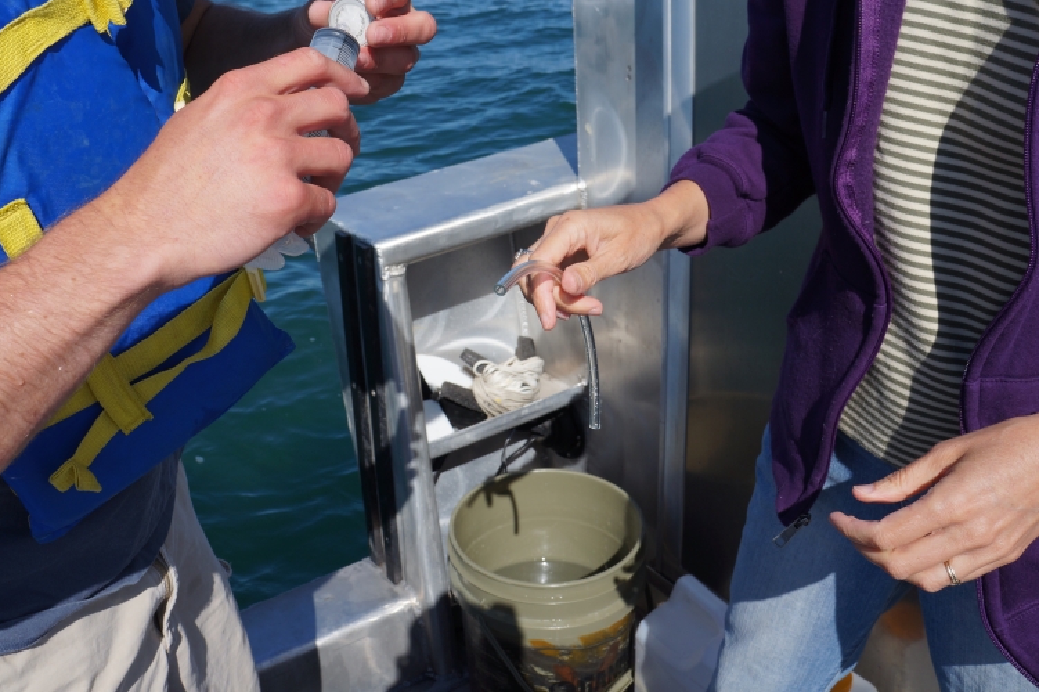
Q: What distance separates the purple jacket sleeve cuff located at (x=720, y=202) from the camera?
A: 107.4 cm or so.
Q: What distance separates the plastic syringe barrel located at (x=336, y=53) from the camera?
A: 95.3 cm or so.
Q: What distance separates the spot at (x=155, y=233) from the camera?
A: 80.9 cm or so.
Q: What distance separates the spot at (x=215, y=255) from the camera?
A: 82.1 cm or so.
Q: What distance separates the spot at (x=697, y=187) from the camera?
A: 108.1 cm or so.
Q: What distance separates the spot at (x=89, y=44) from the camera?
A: 94.5 cm or so.
